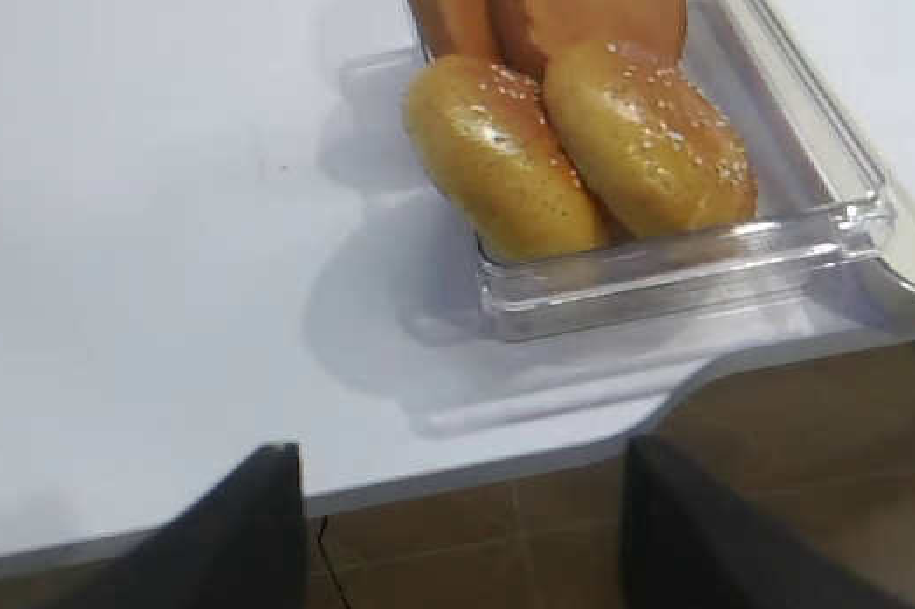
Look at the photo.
Side to side, the width of the sesame bun at column 582, row 131 is about 7.5 centimeters.
The depth of the sesame bun at column 582, row 131 is 27.3 centimeters.
